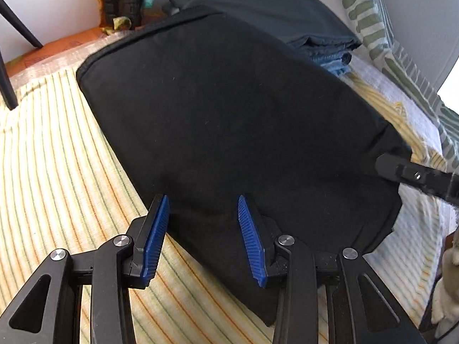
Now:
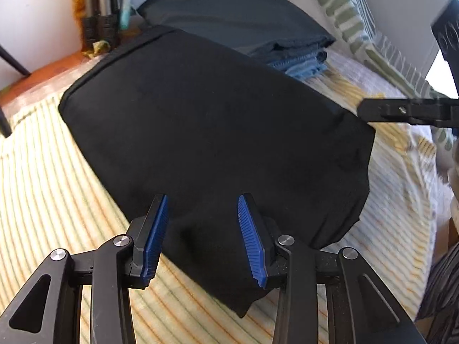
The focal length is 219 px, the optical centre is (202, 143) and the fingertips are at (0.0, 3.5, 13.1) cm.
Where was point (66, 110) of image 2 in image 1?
[83, 84]
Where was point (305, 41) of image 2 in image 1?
[334, 40]
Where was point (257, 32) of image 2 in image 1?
[288, 25]
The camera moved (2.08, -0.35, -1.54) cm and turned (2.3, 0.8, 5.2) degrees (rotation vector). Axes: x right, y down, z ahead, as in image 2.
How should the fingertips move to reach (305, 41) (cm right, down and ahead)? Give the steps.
Same point in image 1: (334, 40)
Lens distortion: too large to triangulate
Estimated depth ≈ 26.3 cm
Right of the camera ≈ 14.6 cm
Down from the camera ≈ -14.7 cm
Offset = (right, down, depth) − fingertips = (14.6, -14.7, 26.3) − (0.0, 3.5, 13.1) = (14.6, -18.2, 13.2) cm
Would the fingertips close on that exact spot? no
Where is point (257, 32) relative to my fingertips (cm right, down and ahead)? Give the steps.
Same point in image 1: (288, 25)
Lens distortion: too large to triangulate
Estimated depth ≈ 25.3 cm
Right of the camera ≈ 7.2 cm
Down from the camera ≈ -14.5 cm
Offset = (right, down, depth) − fingertips = (7.2, -14.5, 25.3) − (0.0, 3.5, 13.1) = (7.2, -18.0, 12.2) cm
Would the fingertips close on that exact spot? no
